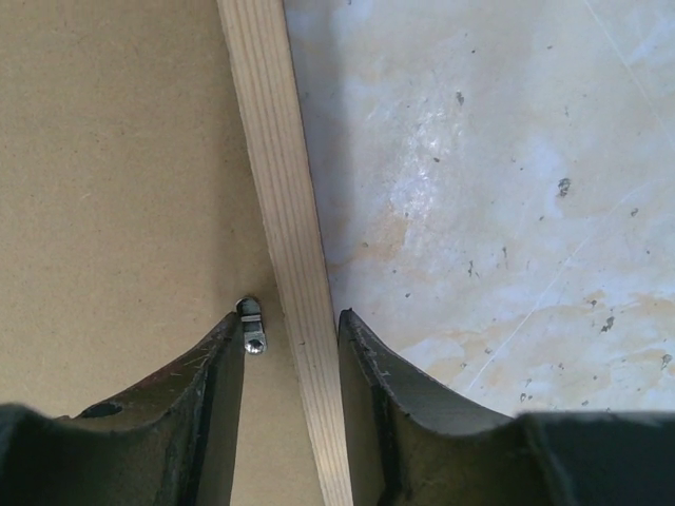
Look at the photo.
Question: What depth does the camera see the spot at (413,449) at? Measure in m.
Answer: The depth is 0.044 metres.

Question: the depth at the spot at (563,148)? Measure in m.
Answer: Estimated at 0.142 metres.

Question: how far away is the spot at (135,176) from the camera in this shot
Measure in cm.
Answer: Close to 12.6 centimetres.

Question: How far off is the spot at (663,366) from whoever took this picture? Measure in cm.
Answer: Roughly 17.7 centimetres.

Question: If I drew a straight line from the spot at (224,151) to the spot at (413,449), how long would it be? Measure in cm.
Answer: Close to 10.3 centimetres.

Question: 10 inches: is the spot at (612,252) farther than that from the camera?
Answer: no

